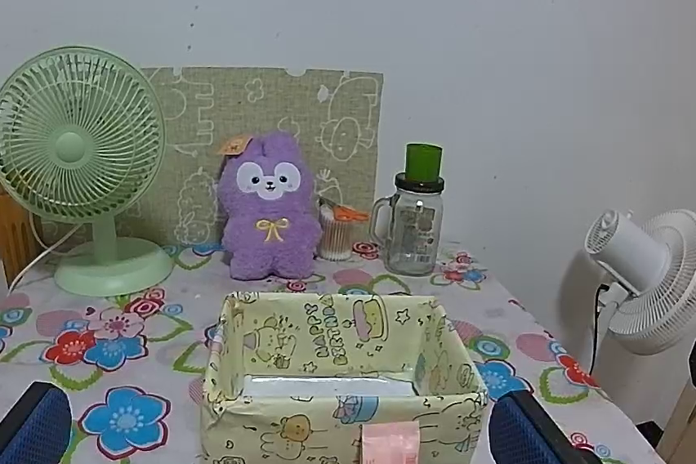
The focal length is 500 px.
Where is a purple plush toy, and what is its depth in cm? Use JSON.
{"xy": [265, 185], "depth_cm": 69.0}
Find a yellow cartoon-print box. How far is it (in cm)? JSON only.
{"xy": [302, 336], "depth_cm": 44.8}
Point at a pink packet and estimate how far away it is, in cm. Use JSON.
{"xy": [388, 443], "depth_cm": 30.4}
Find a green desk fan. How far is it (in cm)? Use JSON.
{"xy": [75, 127], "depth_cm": 50.4}
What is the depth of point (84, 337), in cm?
53.2
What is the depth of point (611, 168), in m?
0.831
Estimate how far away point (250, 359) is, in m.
0.456
